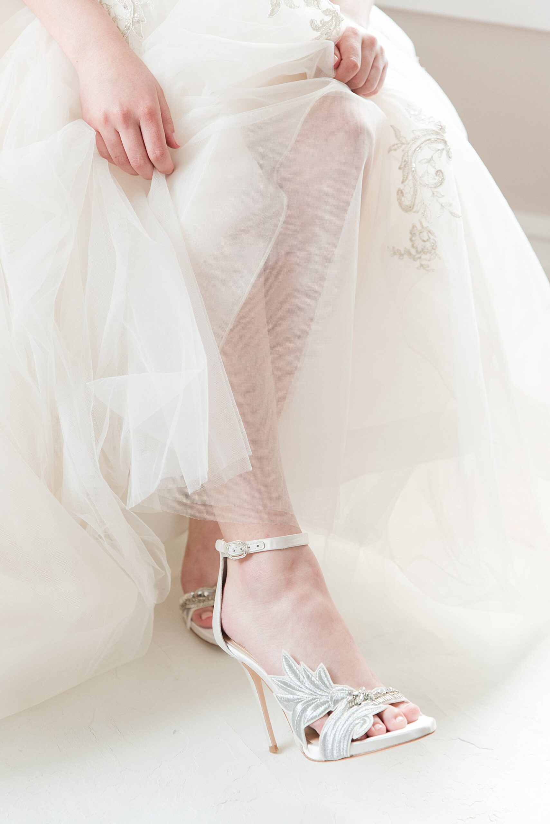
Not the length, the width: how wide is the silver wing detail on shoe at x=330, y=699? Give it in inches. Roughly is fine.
~2 inches
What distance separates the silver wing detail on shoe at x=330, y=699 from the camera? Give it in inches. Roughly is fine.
~31 inches
